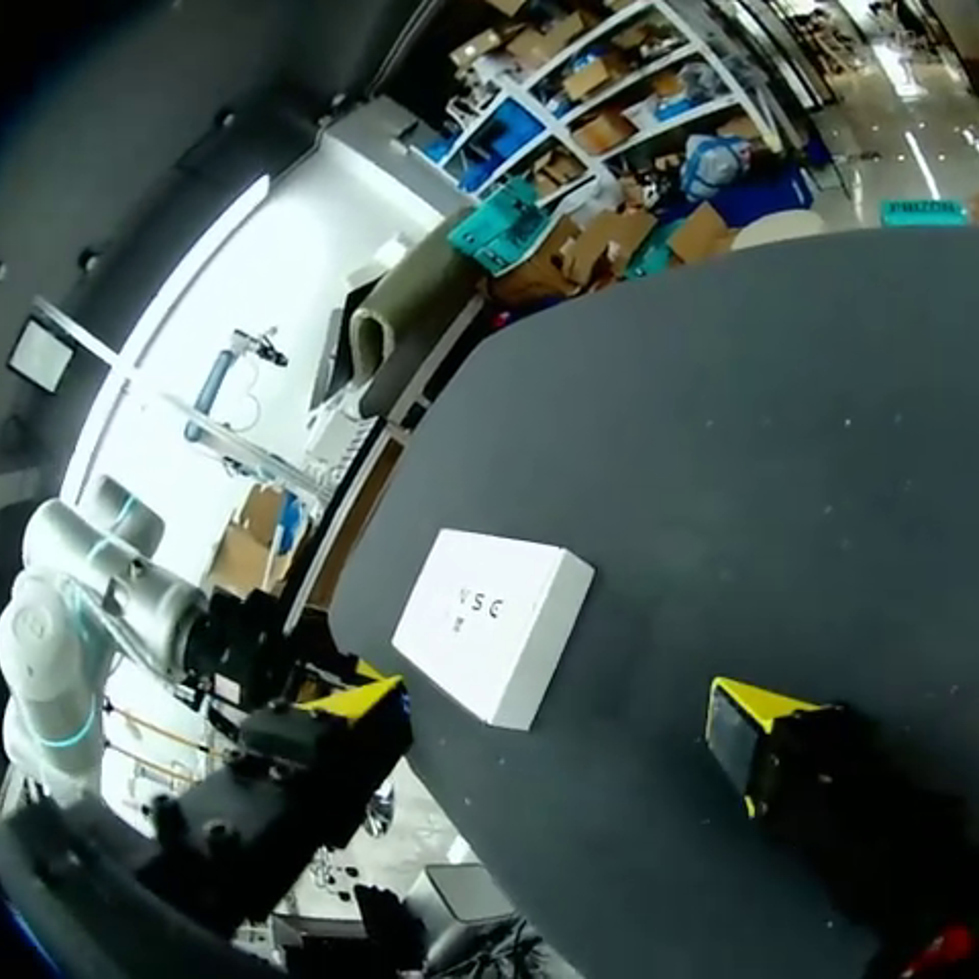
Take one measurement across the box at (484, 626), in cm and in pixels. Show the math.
Actual size: about 14.8 cm
Edge pixels: (454, 699), (521, 541)
Size in pixels = sqrt((521 - 454)^2 + (699 - 541)^2) = 172 px
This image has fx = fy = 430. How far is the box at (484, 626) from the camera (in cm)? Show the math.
Distance = focal length * actual size / size in pixels = 430 * 14.8 / 172 = 37.0 cm
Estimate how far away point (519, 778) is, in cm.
29.5
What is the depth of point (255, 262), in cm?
222.2
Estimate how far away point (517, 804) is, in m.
0.282
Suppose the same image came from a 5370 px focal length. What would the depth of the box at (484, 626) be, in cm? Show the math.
Distance = focal length * actual size / size in pixels = 5370 * 14.8 / 172 = 462.1 cm
